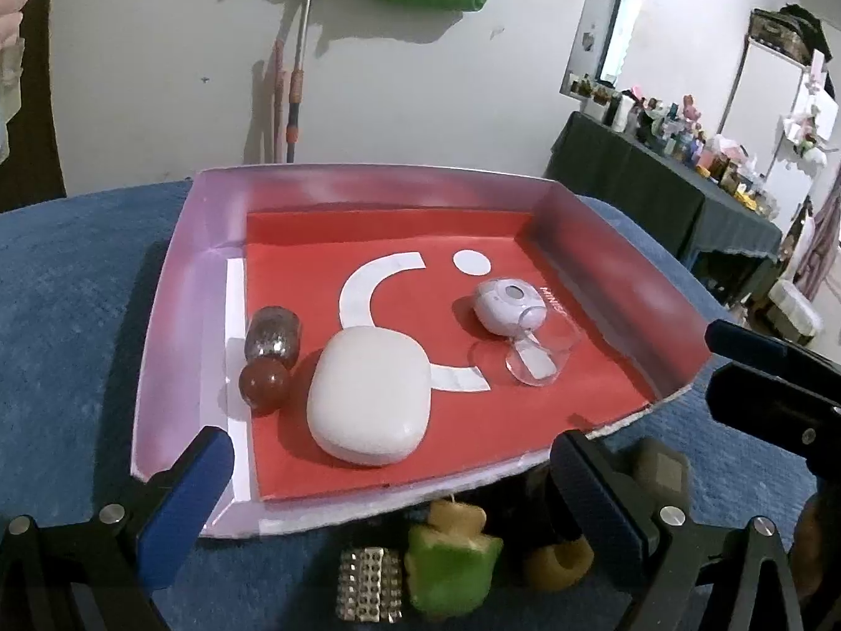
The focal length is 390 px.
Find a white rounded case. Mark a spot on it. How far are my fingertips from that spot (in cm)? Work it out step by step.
Where the fingertips would meet: pixel (388, 422), depth ≈ 13.1 cm
White rounded case: pixel (369, 398), depth ≈ 17.2 cm
Ahead = object depth - fingertip depth = 17.2 - 13.1 = 4.1 cm
Right of the fingertips ≈ -0.9 cm
Down from the fingertips ≈ 0.0 cm
Total distance = √(ahead² + right² + down²) = √(4.1² + (-0.9)² + 0.0²) = 4.2 cm
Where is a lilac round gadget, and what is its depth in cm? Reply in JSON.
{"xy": [509, 301], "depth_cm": 24.8}
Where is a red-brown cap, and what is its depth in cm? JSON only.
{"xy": [269, 361], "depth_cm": 18.0}
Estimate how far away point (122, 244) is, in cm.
26.7
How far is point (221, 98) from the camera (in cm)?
92.0
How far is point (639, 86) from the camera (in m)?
1.190
